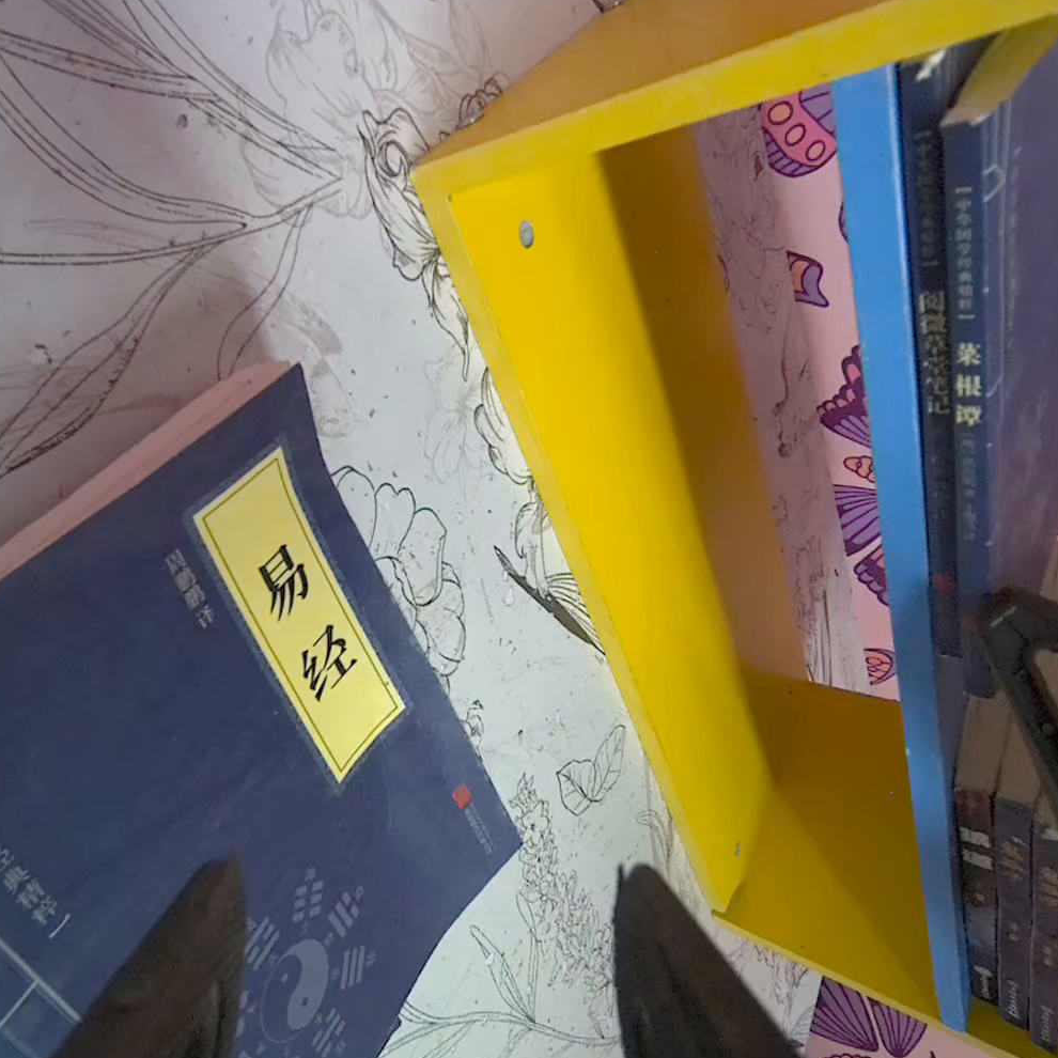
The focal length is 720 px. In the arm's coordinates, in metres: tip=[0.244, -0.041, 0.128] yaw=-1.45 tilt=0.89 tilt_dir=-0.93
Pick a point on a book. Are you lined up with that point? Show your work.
Book: at (164, 694)
Going straight down, the gripper lands at: (105, 726)
Offset right in the picture: about 0.015 m
Offset up in the picture: about 0.003 m
Picture right, in the arm's axes = (cos(yaw), sin(yaw)) = (cos(-1.45), sin(-1.45)) = (0.121, -0.993)
Picture up, in the arm's axes = (-sin(yaw), cos(yaw)) = (0.993, 0.121)
Move = offset right * picture right + offset up * picture up = 0.015 * (0.121, -0.993) + 0.003 * (0.993, 0.121) = (0.005, -0.015) m
Goal = tip + move = (0.244, -0.041) + (0.005, -0.015) = (0.249, -0.056) m
Length of the move = sqrt(0.005^2 + (-0.015)^2) = 0.016 m
Lined up (within 0.02 m)? 0.016 < 0.02, so yes
